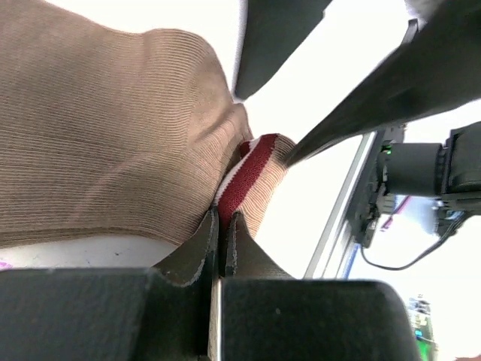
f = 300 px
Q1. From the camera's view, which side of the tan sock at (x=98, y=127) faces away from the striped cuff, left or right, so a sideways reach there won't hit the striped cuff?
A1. left

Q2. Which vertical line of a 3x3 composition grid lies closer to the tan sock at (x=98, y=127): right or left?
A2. left

